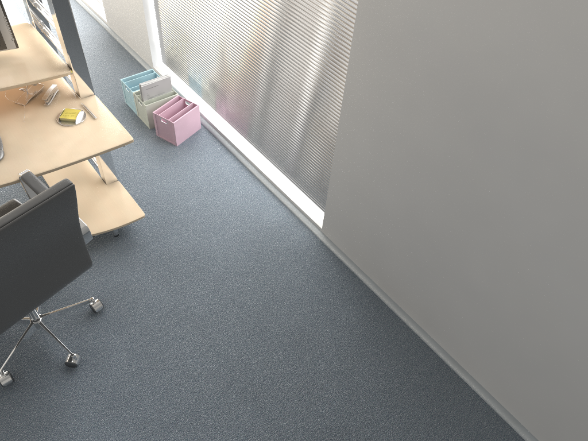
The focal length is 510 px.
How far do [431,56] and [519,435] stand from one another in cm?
170

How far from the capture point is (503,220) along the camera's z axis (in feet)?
6.05

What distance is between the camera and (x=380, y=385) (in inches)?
94.0

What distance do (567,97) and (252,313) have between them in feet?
5.66

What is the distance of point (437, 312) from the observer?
94.9 inches

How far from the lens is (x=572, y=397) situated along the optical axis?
1960 mm

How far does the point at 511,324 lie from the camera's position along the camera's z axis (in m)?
2.05

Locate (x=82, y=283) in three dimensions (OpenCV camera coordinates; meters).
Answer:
(-1.10, 0.33, 2.65)

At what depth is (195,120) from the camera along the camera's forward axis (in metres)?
3.45

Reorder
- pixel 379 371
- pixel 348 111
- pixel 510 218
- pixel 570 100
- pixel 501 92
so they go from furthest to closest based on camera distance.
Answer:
pixel 379 371 > pixel 348 111 > pixel 510 218 > pixel 501 92 > pixel 570 100

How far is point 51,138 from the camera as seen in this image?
2295 millimetres

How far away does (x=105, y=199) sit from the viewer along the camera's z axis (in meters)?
2.87

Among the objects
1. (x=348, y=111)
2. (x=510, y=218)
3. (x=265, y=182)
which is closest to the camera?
(x=510, y=218)

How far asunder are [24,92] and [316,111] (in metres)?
1.43

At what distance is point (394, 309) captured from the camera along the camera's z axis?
104 inches

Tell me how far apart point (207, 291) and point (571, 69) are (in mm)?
1923

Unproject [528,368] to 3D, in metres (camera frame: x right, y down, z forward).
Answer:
(0.96, 0.61, 2.08)

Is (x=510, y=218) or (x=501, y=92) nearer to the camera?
(x=501, y=92)

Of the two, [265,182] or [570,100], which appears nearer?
[570,100]

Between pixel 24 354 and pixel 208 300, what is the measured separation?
0.88 metres

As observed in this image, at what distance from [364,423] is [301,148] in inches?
57.6

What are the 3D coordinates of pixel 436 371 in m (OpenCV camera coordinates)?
(0.69, 0.73, 2.45)
